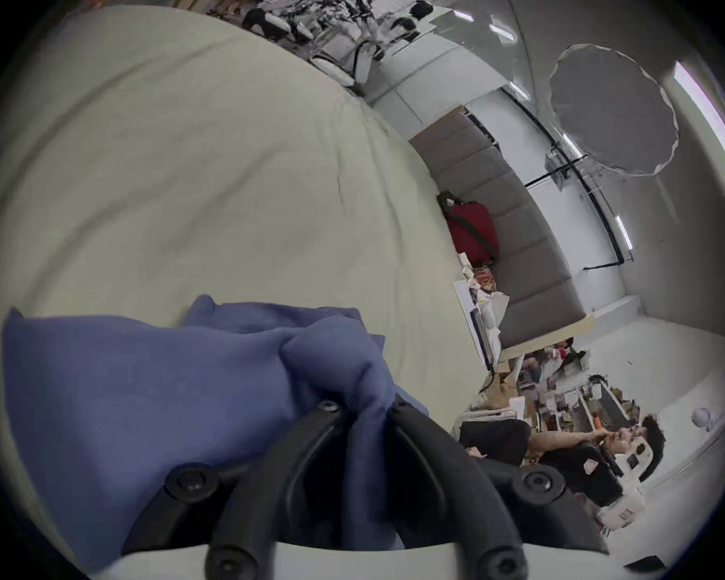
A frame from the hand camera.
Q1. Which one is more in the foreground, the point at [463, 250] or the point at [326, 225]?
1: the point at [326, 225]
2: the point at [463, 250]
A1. 1: the point at [326, 225]

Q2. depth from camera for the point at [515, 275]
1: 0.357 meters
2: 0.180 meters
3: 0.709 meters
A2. 3: 0.709 meters

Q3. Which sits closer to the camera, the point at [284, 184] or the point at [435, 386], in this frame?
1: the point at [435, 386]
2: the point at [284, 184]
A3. 2: the point at [284, 184]

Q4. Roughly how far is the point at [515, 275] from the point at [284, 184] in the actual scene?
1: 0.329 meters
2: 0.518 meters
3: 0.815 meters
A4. 3: 0.815 meters

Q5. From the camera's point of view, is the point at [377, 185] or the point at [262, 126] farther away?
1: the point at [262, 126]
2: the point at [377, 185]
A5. 2: the point at [377, 185]

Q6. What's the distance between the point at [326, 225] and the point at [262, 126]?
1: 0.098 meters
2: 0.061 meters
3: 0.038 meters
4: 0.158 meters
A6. 4: 0.158 meters

